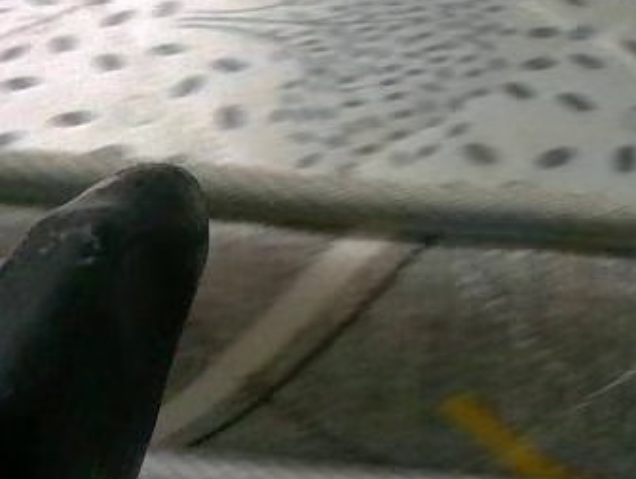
**Question:** What's the camera depth reading for the point at (56, 46)? Roughly is fine.
**Answer:** 218 mm.

**Question:** Which has the larger depth value, the point at (532, 181) or the point at (80, 213)?
**Answer:** The point at (532, 181).

**Question:** Which is closer: the point at (509, 4), the point at (570, 143)?
**Answer:** The point at (570, 143).

**Question:** What's the spatial distance between the point at (532, 181) and the point at (56, 46)? Roughly is fine.
**Answer:** 136 mm.

**Question:** Next, the distance between the point at (230, 116) and the point at (509, 4). Roughly is fine.
**Answer:** 91 mm.

**Question:** What distance is the point at (67, 103) from the camera at? Roughly is fine.
**Answer:** 200 mm.

**Question:** Looking at this photo, what's the depth of the point at (230, 116)? Roughly is fine.
**Answer:** 190 mm.

